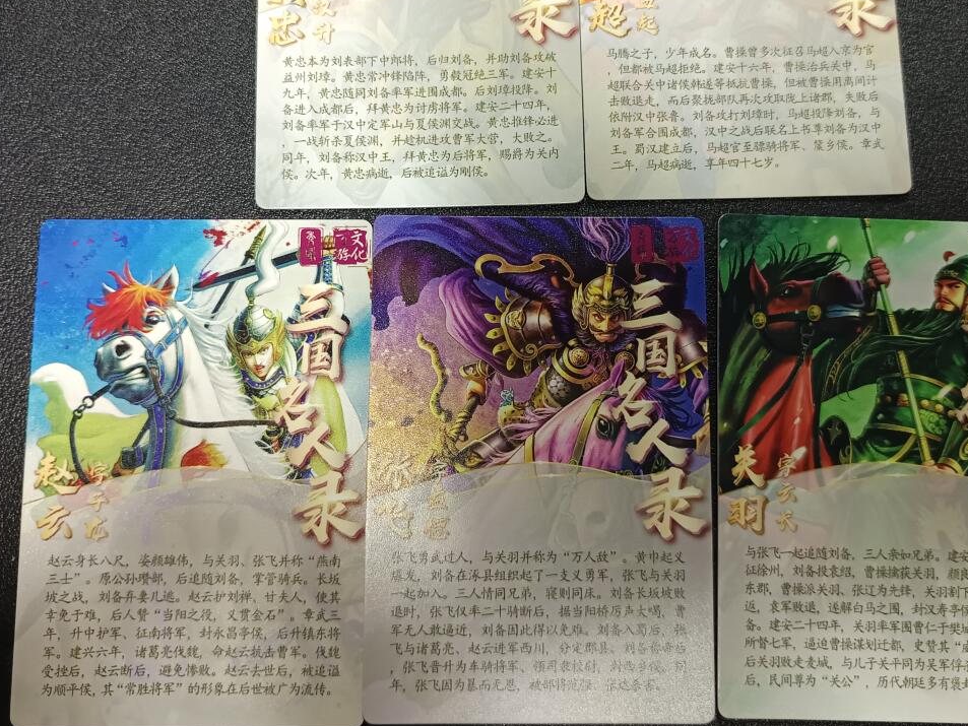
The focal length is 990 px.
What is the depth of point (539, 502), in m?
0.178
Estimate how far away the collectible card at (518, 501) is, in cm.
17.9
